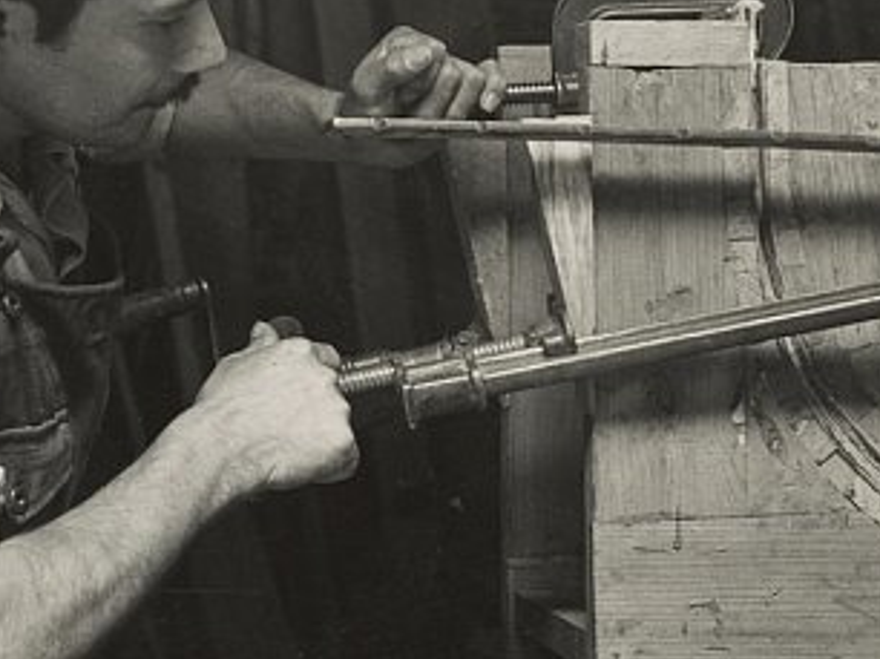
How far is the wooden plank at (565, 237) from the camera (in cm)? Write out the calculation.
Edges: (565, 140), (569, 332)
Physical size ≈ 15.9 cm
Size in the image = sqrt((569 - 565)^2 + (332 - 140)^2) = 192 px
Focal length ≈ 2270 px
Depth = focal length * physical size / size in the image = 2270 * 15.9 / 192 = 188.0 cm
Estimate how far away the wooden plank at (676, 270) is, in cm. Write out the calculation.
Edges: (678, 68), (678, 520)
Physical size ≈ 37.1 cm
Size in the image = 520 - 68 = 452 px
Depth = focal length * physical size / size in the image = 2270 * 37.1 / 452 = 186.3 cm
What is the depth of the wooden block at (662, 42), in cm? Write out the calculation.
Edges: (587, 44), (757, 41)
Physical size ≈ 14.1 cm
Size in the image = sqrt((757 - 587)^2 + (44 - 41)^2) = 170 px
Depth = focal length * physical size / size in the image = 2270 * 14.1 / 170 = 188.3 cm
